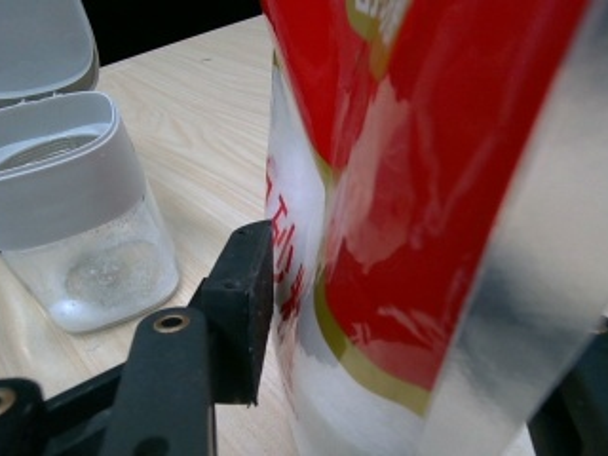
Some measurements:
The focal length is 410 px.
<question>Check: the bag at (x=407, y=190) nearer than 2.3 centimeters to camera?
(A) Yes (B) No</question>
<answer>(B) No</answer>
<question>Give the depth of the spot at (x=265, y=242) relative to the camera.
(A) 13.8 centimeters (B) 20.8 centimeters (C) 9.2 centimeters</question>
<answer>(C) 9.2 centimeters</answer>
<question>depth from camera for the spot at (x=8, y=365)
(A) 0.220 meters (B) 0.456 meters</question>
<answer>(A) 0.220 meters</answer>
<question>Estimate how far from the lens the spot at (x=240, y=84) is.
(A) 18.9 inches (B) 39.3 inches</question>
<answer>(A) 18.9 inches</answer>
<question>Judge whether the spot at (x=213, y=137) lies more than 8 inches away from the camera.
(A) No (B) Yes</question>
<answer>(B) Yes</answer>
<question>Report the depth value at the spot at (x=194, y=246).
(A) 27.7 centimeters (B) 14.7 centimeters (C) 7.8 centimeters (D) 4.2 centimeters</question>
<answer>(A) 27.7 centimeters</answer>
